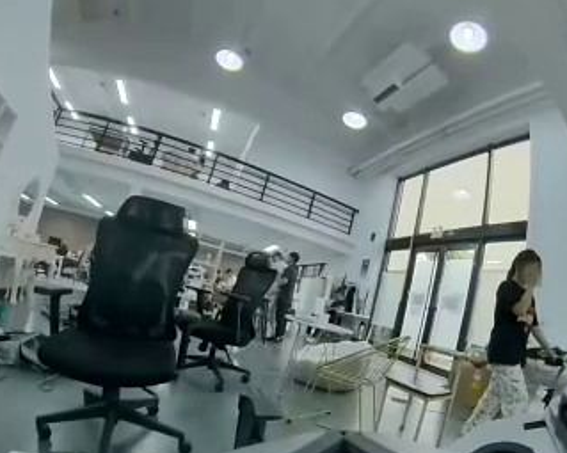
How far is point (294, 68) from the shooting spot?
5.110 m

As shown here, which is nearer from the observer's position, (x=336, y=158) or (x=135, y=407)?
(x=135, y=407)

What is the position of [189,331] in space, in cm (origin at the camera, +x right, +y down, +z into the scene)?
(-40.3, 41.3, 104.6)

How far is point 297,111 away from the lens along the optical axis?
5.958 metres

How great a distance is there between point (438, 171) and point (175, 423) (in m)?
5.792

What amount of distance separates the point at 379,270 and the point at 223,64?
16.508 ft

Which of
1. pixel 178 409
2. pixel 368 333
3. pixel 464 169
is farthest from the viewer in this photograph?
pixel 368 333

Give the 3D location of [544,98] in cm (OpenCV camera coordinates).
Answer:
(354.2, -217.2, 280.9)

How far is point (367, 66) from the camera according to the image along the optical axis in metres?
4.595

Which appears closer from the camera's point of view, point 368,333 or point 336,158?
point 368,333

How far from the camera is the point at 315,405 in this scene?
1.644m

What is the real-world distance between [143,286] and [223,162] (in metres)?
5.275

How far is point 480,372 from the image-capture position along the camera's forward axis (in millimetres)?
2053

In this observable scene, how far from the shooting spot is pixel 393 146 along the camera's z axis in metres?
5.262

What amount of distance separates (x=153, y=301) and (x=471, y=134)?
5.083 m

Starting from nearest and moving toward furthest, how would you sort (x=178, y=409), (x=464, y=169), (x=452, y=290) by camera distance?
1. (x=178, y=409)
2. (x=452, y=290)
3. (x=464, y=169)

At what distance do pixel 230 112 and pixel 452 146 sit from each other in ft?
15.075

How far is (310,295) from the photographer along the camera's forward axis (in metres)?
6.003

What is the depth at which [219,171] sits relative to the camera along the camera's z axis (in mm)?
6006

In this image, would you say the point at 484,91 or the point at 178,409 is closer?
the point at 178,409

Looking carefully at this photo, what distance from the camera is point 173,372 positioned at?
83.8 cm

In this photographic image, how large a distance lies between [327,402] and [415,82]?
15.926 feet

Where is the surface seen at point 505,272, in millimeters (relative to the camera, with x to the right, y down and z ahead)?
(3119, 482, 2992)
